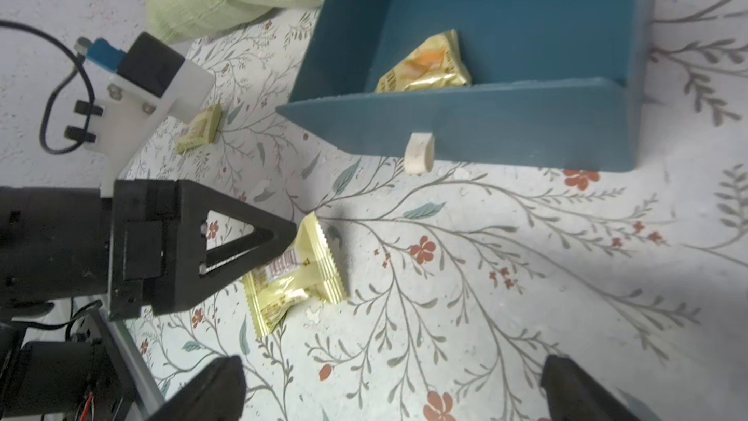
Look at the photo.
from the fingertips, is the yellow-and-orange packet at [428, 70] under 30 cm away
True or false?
True
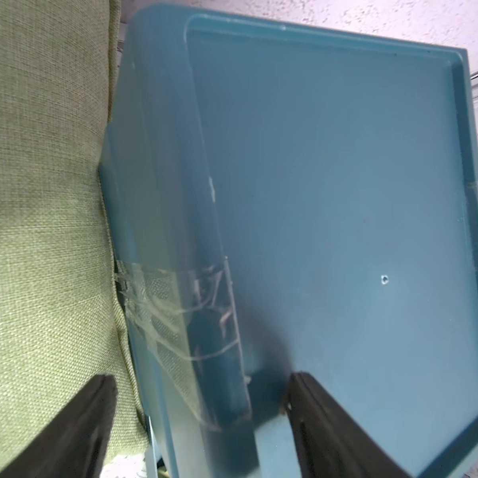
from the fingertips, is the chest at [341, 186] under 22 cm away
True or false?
True
